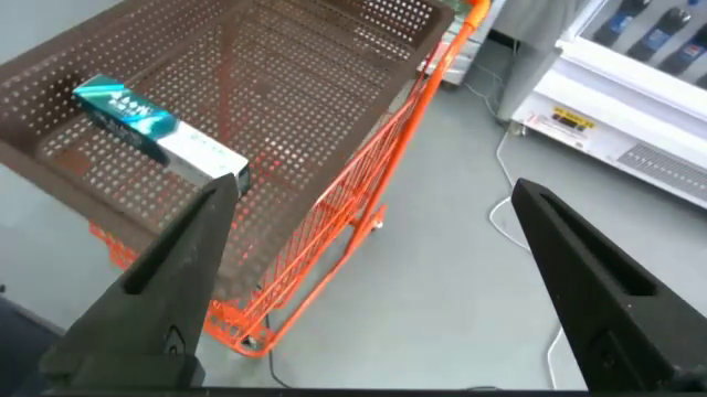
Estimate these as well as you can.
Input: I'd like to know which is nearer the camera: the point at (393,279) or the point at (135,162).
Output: The point at (135,162)
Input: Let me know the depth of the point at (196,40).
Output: 52.5 centimetres
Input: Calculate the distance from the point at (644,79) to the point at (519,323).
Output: 91.5 centimetres
